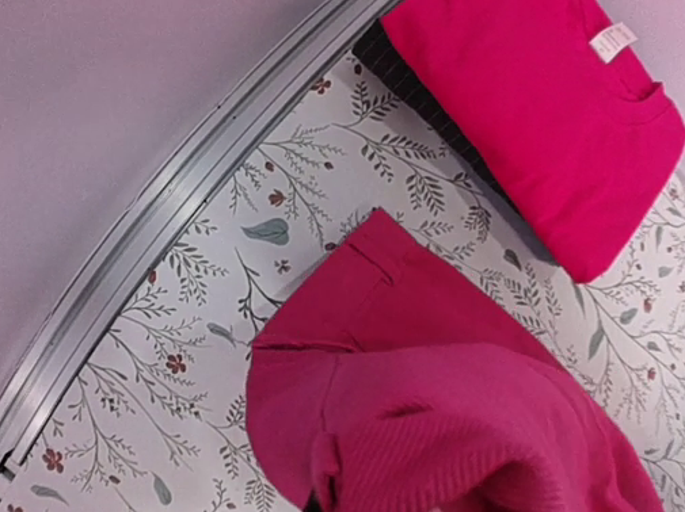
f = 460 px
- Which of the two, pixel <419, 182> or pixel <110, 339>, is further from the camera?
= pixel <419, 182>
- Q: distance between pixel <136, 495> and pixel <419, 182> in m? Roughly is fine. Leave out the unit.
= 0.32
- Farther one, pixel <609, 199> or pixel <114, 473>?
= pixel <609, 199>
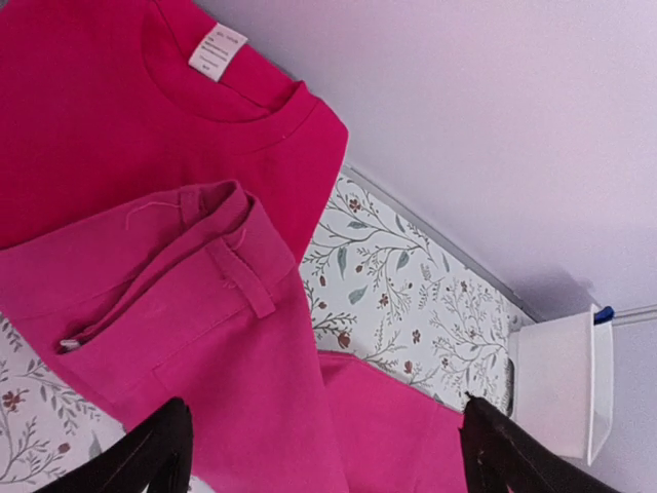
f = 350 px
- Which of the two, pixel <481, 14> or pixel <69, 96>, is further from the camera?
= pixel <481, 14>
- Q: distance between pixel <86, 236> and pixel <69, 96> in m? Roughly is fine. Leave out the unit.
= 0.08
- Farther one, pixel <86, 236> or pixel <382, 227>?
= pixel <382, 227>
